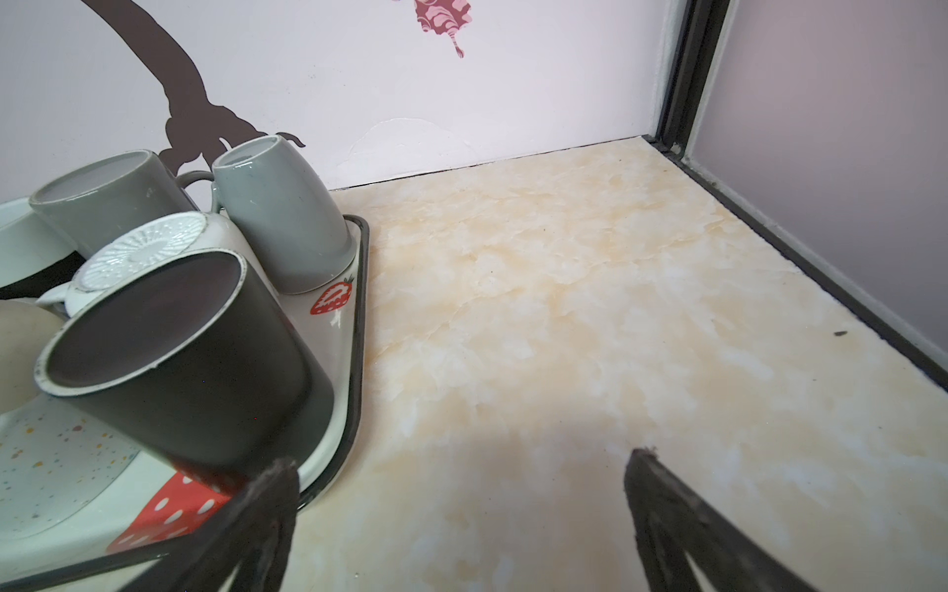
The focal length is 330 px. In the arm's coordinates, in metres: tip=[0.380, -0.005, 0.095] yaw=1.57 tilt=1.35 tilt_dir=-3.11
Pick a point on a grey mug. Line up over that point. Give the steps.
Grey mug: pixel (287, 215)
Spot straight below the gripper: (485, 556)
Error right in the image ≈ -0.127 m
Error up in the image ≈ 0.182 m
Image right, in the arm's axes = (cos(yaw), sin(yaw)) = (cos(1.57), sin(1.57)) = (0.001, 1.000)
Image up, in the arm's axes = (-sin(yaw), cos(yaw)) = (-1.000, 0.001)
Move = error right × image right + error up × image up = -0.127 × (0.001, 1.000) + 0.182 × (-1.000, 0.001) = (-0.182, -0.127) m
Target = tip + move = (0.380, -0.005) + (-0.182, -0.127) = (0.198, -0.132) m
Distance to move = √((-0.182)² + (-0.127)²) = 0.222 m
Lined up to begin with (within 0.02 m)? 0.222 ≥ 0.02, so no
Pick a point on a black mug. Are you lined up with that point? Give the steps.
Black mug: pixel (189, 359)
Spot straight below the gripper: (485, 556)
Error right in the image ≈ -0.099 m
Error up in the image ≈ 0.039 m
Image right, in the arm's axes = (cos(yaw), sin(yaw)) = (cos(1.57), sin(1.57)) = (0.001, 1.000)
Image up, in the arm's axes = (-sin(yaw), cos(yaw)) = (-1.000, 0.001)
Move = error right × image right + error up × image up = -0.099 × (0.001, 1.000) + 0.039 × (-1.000, 0.001) = (-0.039, -0.099) m
Target = tip + move = (0.380, -0.005) + (-0.039, -0.099) = (0.341, -0.104) m
Distance to move = √((-0.039)² + (-0.099)²) = 0.106 m
Lined up (within 0.02 m)? 0.106 ≥ 0.02, so no
